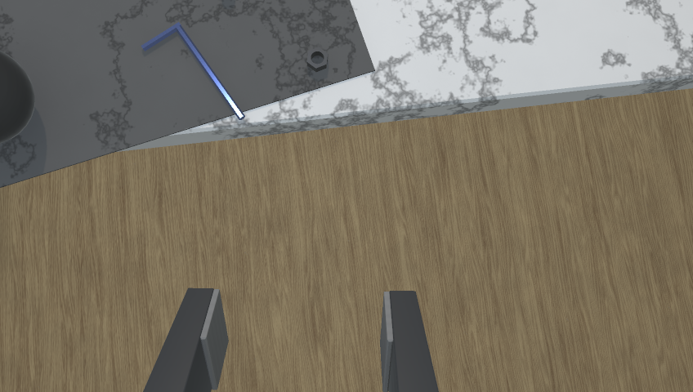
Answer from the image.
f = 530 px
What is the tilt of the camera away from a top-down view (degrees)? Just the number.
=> 9
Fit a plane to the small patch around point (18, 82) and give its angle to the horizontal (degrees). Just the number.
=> 76
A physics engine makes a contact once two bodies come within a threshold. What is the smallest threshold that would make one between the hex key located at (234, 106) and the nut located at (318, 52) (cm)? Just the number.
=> 5
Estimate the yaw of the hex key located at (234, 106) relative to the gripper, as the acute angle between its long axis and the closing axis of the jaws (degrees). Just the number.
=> 54
